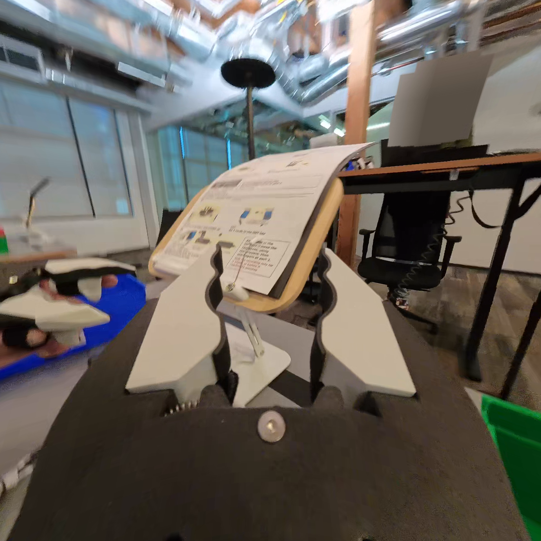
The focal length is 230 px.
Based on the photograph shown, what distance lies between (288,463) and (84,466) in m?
0.042

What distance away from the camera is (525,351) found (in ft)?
3.322

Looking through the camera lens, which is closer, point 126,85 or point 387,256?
point 387,256

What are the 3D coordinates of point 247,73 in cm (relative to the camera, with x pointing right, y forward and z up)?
(-16.2, 160.4, 139.3)

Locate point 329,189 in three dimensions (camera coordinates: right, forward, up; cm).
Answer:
(8.3, 32.1, 11.5)

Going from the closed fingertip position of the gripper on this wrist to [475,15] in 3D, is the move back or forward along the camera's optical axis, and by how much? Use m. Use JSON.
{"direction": "forward", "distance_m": 1.739}

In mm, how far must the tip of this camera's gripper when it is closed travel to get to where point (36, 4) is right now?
3724

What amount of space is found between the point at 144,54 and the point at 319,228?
159.28 inches

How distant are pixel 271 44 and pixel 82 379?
12.591ft

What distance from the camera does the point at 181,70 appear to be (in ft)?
10.755

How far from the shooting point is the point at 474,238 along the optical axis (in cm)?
332.4

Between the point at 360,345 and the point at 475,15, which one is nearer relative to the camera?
the point at 360,345

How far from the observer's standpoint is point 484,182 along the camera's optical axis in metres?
1.075

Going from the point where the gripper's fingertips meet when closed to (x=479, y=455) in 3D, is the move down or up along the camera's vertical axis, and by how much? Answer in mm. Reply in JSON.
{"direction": "down", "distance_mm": 55}

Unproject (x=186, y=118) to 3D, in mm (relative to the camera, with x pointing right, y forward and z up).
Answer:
(-1436, 3862, 2582)

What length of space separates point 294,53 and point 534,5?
237.8cm

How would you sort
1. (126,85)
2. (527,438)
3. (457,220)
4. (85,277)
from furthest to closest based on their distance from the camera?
(126,85)
(457,220)
(85,277)
(527,438)

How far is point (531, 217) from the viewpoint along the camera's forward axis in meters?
2.936

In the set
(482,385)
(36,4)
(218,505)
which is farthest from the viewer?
(36,4)

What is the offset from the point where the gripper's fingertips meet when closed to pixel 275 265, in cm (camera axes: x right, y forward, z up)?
(0.5, 13.8, -0.9)

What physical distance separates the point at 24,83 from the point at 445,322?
20.618 ft

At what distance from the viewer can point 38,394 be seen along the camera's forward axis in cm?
34.8

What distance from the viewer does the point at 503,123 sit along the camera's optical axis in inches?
115.79

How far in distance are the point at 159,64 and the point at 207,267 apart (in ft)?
13.872

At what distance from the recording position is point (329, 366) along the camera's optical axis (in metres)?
0.070

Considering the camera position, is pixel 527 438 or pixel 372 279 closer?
pixel 527 438

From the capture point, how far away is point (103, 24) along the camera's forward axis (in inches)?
98.01
